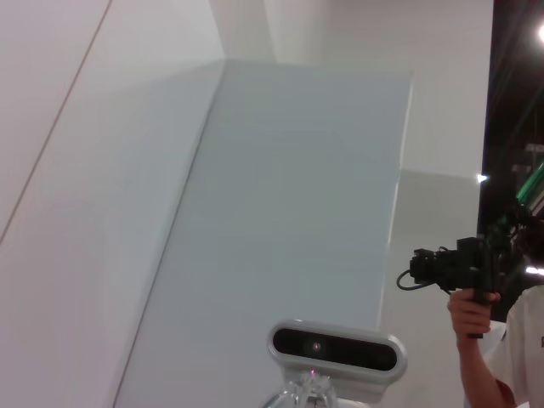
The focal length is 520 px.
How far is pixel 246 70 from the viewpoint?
1057 mm

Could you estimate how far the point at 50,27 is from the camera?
21.83 inches

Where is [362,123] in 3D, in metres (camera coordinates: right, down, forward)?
(0.181, -0.156, 0.976)

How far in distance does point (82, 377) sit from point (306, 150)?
53.1cm

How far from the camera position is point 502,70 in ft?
13.879

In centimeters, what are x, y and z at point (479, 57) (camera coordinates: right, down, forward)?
(91.7, -64.2, 224.8)

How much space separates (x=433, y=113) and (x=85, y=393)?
1.829 m

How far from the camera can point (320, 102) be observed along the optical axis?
100.4cm

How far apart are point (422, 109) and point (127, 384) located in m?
1.741

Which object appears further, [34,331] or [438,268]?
[438,268]

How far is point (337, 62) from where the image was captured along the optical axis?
231.0 centimetres

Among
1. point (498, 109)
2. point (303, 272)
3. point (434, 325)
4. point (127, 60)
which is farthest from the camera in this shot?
point (498, 109)

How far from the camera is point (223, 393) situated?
2.613 ft

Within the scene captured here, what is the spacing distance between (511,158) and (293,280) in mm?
4761

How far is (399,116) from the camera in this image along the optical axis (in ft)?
3.203

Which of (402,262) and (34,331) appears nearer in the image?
(34,331)

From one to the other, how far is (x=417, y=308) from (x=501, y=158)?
377.7cm

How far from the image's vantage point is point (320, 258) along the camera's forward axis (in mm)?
873

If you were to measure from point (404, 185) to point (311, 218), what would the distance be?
1.215 metres

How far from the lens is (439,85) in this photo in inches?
86.82

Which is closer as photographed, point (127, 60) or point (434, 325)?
point (127, 60)

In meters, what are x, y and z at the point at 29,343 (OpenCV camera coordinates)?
(-0.266, 0.154, 0.586)

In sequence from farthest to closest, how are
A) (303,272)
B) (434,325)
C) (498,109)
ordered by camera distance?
(498,109)
(434,325)
(303,272)
